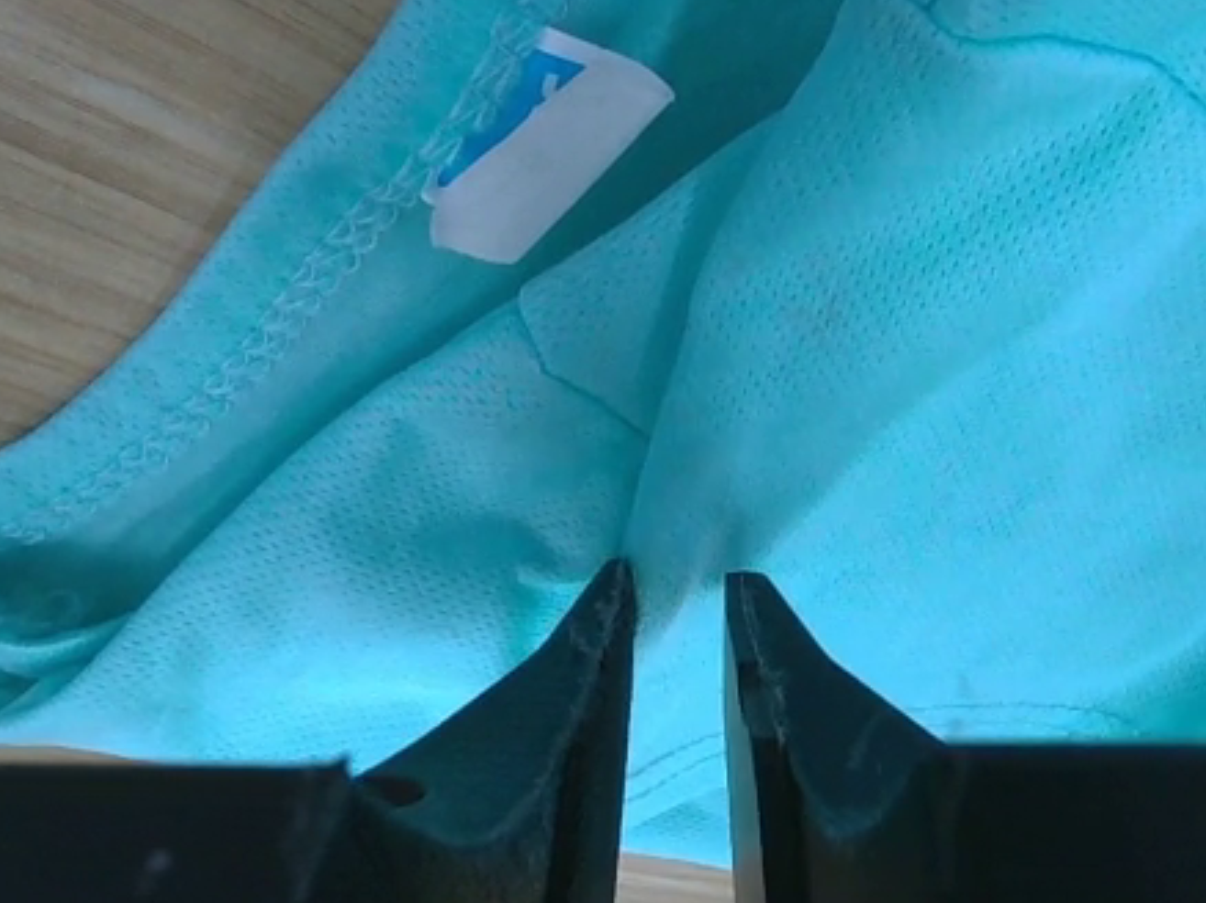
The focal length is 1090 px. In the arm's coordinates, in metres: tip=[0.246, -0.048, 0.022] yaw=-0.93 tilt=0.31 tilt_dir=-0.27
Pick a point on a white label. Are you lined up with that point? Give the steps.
White label: at (585, 100)
Spot straight below the gripper: (679, 577)
Gap right in the image ≈ -0.010 m
Gap up in the image ≈ 0.071 m
Image right, in the arm's axes = (cos(yaw), sin(yaw)) = (cos(-0.93), sin(-0.93)) = (0.598, -0.802)
Image up, in the arm's axes = (-sin(yaw), cos(yaw)) = (0.802, 0.598)
Move = gap right · image right + gap up · image up = -0.010 · (0.598, -0.802) + 0.071 · (0.802, 0.598) = (0.051, 0.050) m
Goal = tip + move = (0.246, -0.048) + (0.051, 0.050) = (0.297, 0.002) m
Length of the move = √(0.051² + 0.050²) = 0.071 m
Lined up (within 0.02 m)? 0.071 ≥ 0.02, so no
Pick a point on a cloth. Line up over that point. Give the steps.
Cloth: at (1075, 287)
Spot straight below the gripper: (679, 577)
Gap right in the image ≈ 0.046 m
Gap up in the image ≈ 0.044 m
Image right, in the arm's axes = (cos(yaw), sin(yaw)) = (cos(-0.93), sin(-0.93)) = (0.598, -0.802)
Image up, in the arm's axes = (-sin(yaw), cos(yaw)) = (0.802, 0.598)
Move = gap right · image right + gap up · image up = 0.046 · (0.598, -0.802) + 0.044 · (0.802, 0.598) = (0.063, -0.011) m
Goal = tip + move = (0.246, -0.048) + (0.063, -0.011) = (0.309, -0.059) m
Length of the move = √(0.063² + (-0.011)²) = 0.064 m
Lined up to begin with (within 0.02 m)? 0.064 ≥ 0.02, so no
